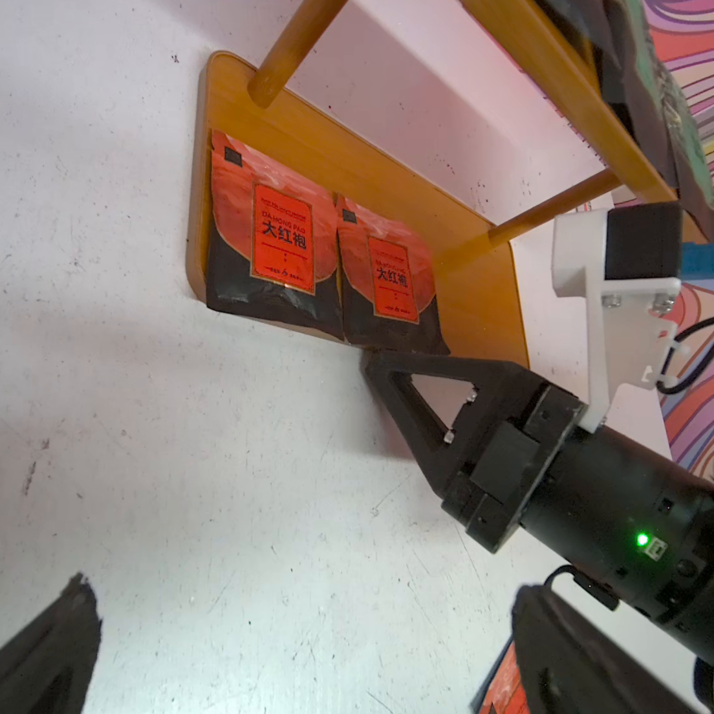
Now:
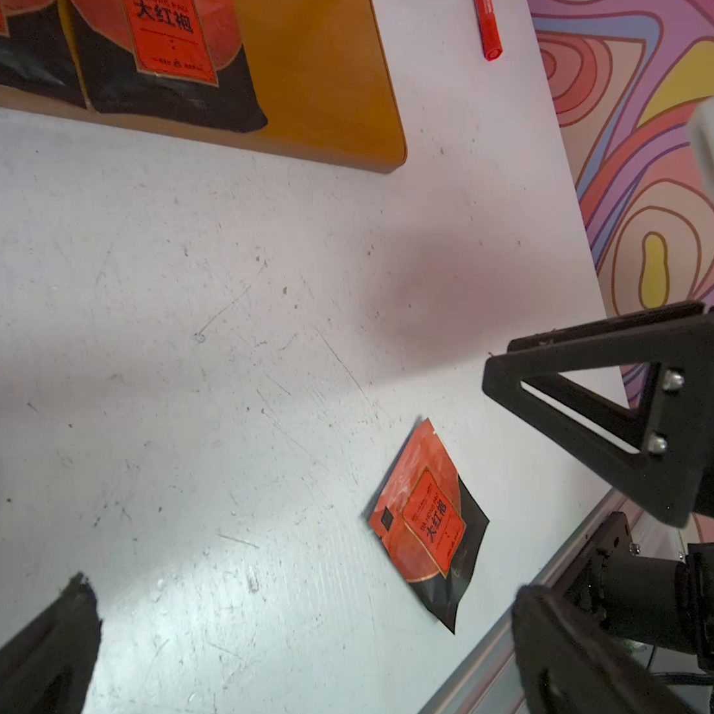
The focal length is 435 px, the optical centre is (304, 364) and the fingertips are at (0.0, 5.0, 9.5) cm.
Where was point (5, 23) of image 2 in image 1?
[314, 287]
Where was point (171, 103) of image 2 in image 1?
[390, 335]
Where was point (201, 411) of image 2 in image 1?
[369, 575]
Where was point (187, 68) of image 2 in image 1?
[402, 312]
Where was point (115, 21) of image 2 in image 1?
[365, 282]
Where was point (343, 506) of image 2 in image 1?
[457, 692]
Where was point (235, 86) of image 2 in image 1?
[428, 323]
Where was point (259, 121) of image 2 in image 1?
[443, 349]
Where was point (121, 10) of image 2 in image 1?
[369, 274]
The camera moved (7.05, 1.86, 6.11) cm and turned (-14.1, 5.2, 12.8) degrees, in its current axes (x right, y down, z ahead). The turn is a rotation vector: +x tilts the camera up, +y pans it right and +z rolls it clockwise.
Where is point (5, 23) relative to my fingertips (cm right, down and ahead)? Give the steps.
In image 1: (314, 287)
Lens distortion: small
Without the rotation = (314, 287) rotated by (14.1, -5.2, -12.8) degrees = (242, 174)
Shift in x = 242 - 5 = 237 px
Pixels from centre = 242 - 304 = -62 px
Depth = (focal length · move right - pixels from centre · move ahead) / shift = (435 · 7.05 - (-62) · 6.11) / 237 = (3066.75 - (-378.82)) / 237 = 3445.57 / 237 = 14.5 cm
Right of the camera ≈ -10.0 cm
Down from the camera ≈ -10.7 cm
From the fingertips = (right, down, depth) - fingertips = (-10.0, -10.7, 14.5) - (0.0, 5.0, 9.5) = (-10.0, -15.7, 5.0) cm
Between the fingers? no
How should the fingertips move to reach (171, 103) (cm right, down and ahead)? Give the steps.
In image 1: (390, 335)
Lens distortion: small
Without the rotation = (390, 335) rotated by (14.1, -5.2, -12.8) degrees = (332, 210)
Shift in x = 332 - 171 = 161 px
Pixels from centre = 332 - 304 = 28 px
Depth = (focal length · move right - pixels from centre · move ahead) / shift = (435 · 7.05 - 28 · 6.11) / 161 = (3066.75 - 171.08) / 161 = 2895.67 / 161 = 18.0 cm
Right of the camera ≈ -5.5 cm
Down from the camera ≈ -10.2 cm
From the fingertips = (right, down, depth) - fingertips = (-5.5, -10.2, 18.0) - (0.0, 5.0, 9.5) = (-5.5, -15.2, 8.5) cm
Between the fingers? no
